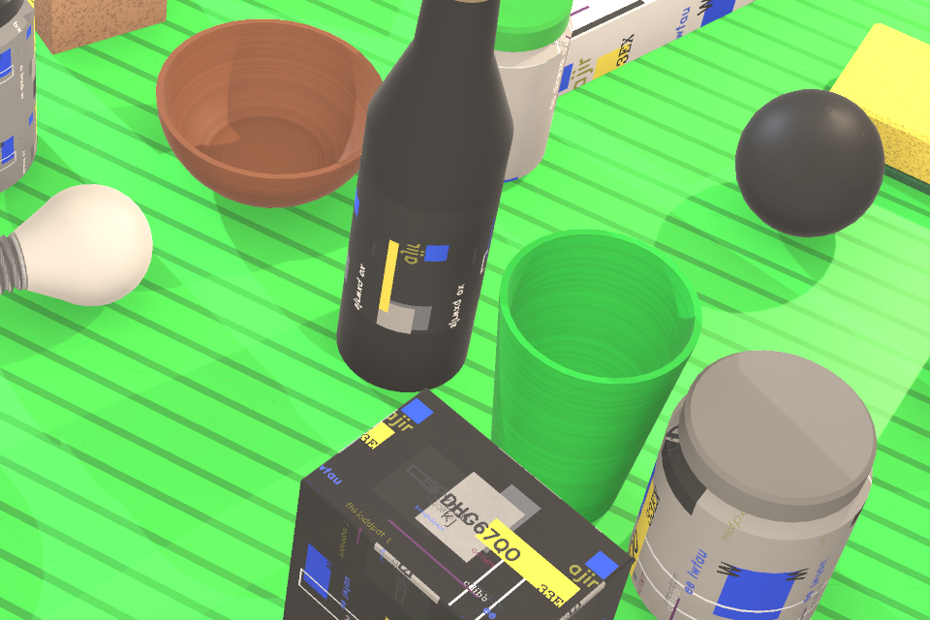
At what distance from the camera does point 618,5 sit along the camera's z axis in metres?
1.084

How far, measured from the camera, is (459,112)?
837 millimetres

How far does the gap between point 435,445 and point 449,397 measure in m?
0.224

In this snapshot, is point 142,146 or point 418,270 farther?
point 142,146

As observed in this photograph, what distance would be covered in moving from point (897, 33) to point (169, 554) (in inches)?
18.92

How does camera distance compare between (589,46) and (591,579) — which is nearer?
(591,579)

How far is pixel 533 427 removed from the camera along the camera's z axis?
2.821 ft

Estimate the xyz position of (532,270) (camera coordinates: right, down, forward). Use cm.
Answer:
(2.7, -1.6, 87.2)

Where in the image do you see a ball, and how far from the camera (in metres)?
(810,163), 0.997 metres

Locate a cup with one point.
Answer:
(592,330)

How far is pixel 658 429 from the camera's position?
95.7cm

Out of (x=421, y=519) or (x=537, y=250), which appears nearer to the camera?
(x=421, y=519)

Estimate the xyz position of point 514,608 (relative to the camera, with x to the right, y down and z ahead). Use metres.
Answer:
(0.016, 0.096, 0.690)

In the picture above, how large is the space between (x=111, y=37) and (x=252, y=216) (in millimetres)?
139

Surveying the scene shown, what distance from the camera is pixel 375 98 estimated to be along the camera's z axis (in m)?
0.862

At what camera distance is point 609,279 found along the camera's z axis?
888 mm

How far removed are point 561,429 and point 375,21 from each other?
1.106 feet

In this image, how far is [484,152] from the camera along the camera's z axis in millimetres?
851

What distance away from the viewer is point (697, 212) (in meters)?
1.051
